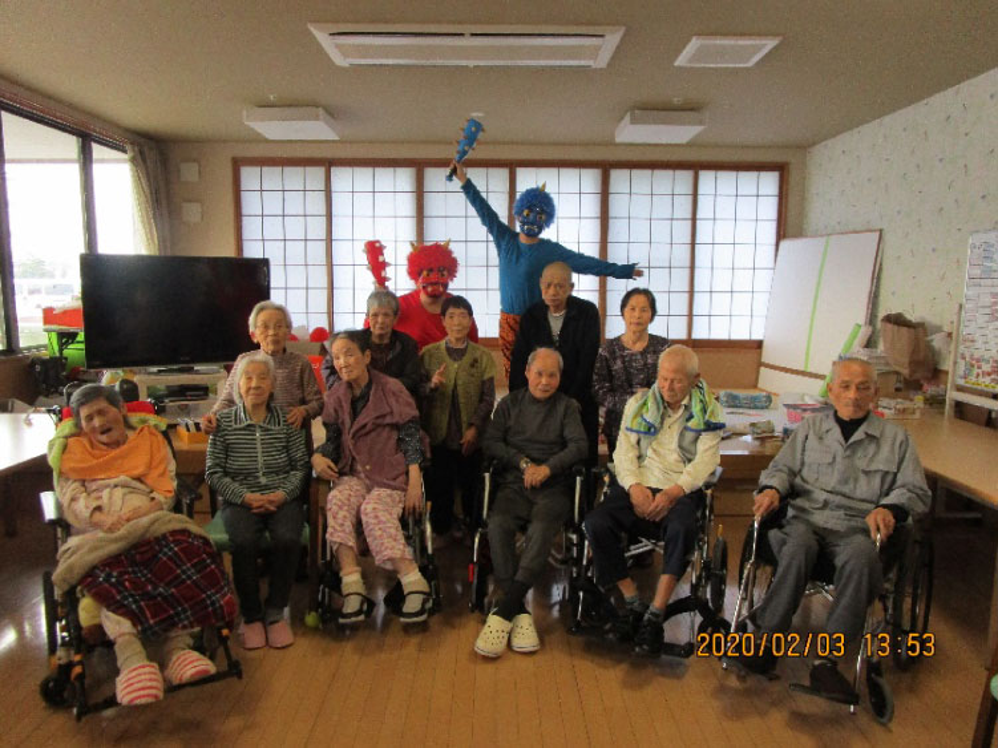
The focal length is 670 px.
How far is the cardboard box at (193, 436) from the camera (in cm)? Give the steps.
Edge pixels: (175, 433), (207, 440)
Physical span ≈ 15.1 cm
Span in pixels = √((207 - 175)² + (440 - 433)²) = 33 px
Distance = focal length × physical span / span in pixels = 670 × 15.1 / 33 = 306.6 cm
